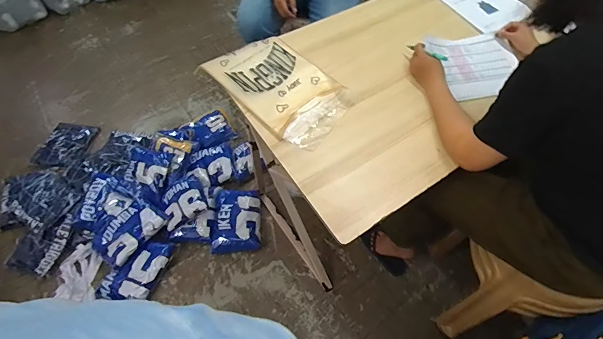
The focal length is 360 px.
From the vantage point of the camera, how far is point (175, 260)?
54.03 inches

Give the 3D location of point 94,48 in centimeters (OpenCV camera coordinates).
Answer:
(-115.1, -67.3, 198.4)

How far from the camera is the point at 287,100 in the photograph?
2.950 ft

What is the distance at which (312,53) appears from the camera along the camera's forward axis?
1.013 metres

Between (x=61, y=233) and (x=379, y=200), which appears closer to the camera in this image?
(x=379, y=200)

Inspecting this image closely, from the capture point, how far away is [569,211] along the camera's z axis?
70.7cm

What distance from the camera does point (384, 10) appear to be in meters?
1.123

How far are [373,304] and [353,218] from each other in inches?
26.17

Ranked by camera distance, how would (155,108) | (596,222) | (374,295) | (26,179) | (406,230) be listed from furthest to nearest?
(155,108)
(26,179)
(374,295)
(406,230)
(596,222)

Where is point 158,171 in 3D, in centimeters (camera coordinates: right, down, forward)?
(-55.7, 0.6, 138.5)

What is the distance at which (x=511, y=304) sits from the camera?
2.955 feet

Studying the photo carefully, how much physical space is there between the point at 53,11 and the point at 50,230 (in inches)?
58.29

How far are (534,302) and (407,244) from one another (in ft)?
1.307

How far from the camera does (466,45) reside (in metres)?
1.051

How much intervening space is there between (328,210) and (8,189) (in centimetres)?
141.0

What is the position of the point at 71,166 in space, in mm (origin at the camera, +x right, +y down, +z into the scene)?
(-992, -13, 1541)

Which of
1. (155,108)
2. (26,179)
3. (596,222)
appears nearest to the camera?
(596,222)

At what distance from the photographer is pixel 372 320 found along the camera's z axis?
1260 millimetres

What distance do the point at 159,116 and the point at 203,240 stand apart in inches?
28.54

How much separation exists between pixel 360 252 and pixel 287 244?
0.936 feet

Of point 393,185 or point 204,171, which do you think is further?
point 204,171

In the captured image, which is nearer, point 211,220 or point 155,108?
point 211,220

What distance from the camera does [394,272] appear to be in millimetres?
1338
